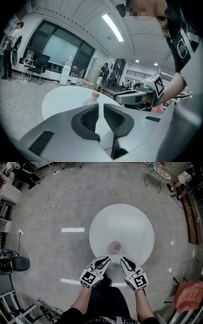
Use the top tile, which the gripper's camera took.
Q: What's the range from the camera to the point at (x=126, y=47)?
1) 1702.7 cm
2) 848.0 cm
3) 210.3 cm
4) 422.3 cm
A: 3)
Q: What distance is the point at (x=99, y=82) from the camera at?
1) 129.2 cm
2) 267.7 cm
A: 2)
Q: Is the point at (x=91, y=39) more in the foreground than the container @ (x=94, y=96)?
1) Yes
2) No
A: 2)
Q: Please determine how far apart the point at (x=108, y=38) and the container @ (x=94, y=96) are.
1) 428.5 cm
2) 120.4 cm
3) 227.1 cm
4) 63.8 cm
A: 3)
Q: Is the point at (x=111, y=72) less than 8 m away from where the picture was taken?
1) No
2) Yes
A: 2)
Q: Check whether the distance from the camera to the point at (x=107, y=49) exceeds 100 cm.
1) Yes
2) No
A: 1)
